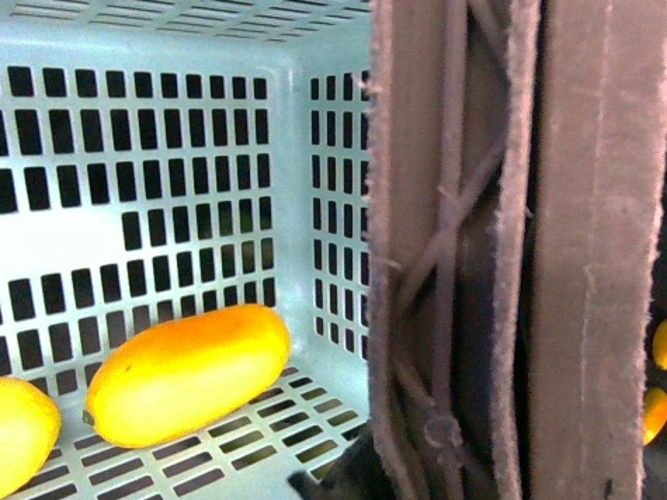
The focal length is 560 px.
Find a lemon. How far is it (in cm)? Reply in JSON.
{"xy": [3, 437], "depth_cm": 24.0}
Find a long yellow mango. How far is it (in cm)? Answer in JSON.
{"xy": [186, 371], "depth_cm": 28.4}
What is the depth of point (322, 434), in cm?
30.8
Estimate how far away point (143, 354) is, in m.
0.281
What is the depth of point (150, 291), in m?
0.313
